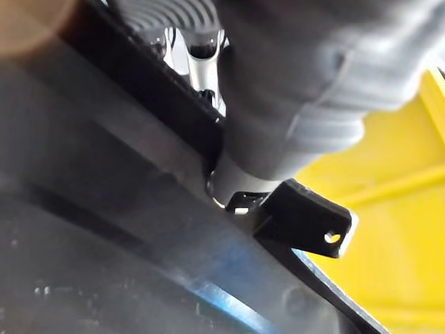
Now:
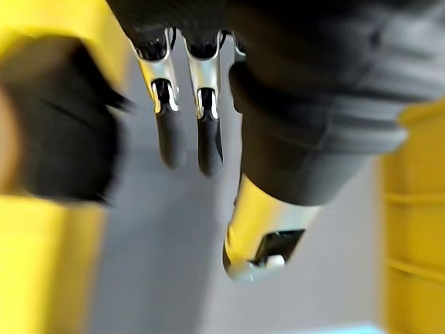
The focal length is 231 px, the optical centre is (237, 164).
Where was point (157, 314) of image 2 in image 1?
out of view
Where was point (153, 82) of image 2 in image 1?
moved
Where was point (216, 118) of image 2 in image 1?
moved
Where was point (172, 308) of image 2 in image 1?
out of view
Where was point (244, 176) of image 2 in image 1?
on the gripper
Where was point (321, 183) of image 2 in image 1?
on the gripper
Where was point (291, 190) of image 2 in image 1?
on the gripper
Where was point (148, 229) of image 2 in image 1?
out of view
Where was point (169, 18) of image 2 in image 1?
on the gripper
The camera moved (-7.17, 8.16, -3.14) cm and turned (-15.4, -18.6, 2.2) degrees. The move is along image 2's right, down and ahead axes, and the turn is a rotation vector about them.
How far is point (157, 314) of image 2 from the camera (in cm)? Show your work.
Same point in image 1: out of view, so can't triangulate
Depth by eye ≈ 65.0 cm
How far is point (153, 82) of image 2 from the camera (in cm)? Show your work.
Same point in image 1: it moved, so can't triangulate
Depth by eye ≈ 13.7 cm
